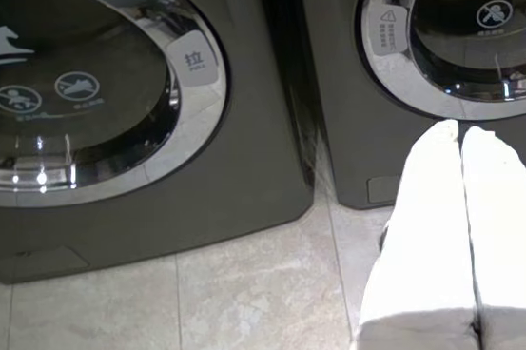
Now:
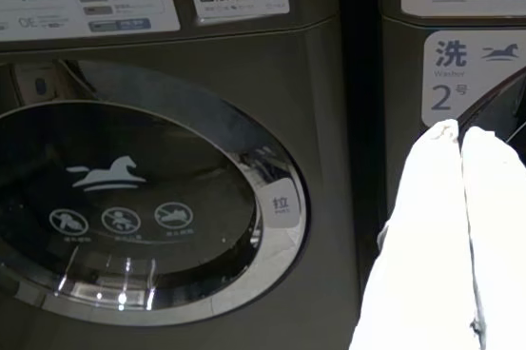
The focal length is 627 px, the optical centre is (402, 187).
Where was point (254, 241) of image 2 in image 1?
[173, 102]
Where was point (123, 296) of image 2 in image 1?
[42, 176]
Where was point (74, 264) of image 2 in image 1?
out of view
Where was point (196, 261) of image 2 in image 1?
[115, 130]
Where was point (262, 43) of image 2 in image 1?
out of view
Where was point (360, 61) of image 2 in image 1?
out of view
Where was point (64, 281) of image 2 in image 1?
out of view
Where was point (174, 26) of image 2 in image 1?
out of view
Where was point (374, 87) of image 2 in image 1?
out of view
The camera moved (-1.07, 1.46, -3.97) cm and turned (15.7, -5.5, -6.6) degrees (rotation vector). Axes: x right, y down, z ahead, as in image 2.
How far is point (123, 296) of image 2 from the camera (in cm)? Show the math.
Same point in image 1: (42, 176)
Lens distortion: small
Corrected for the turn = (42, 176) rotated by (-15.7, 5.5, 6.6) degrees = (105, 310)
Parallax in x = 105 - 123 = -18 px
Pixels from centre = 105 - 402 = -297 px
Depth = (focal length * move right - pixels from centre * move ahead) / parallax = (627 * (-1.07) - (-297) * (-3.97)) / (-18) = (-670.89 - 1179.09) / (-18) = -1849.98 / (-18) = 102.8 cm
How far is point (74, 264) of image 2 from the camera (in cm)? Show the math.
Same point in image 1: out of view, so can't triangulate
Depth ~ 98.8 cm
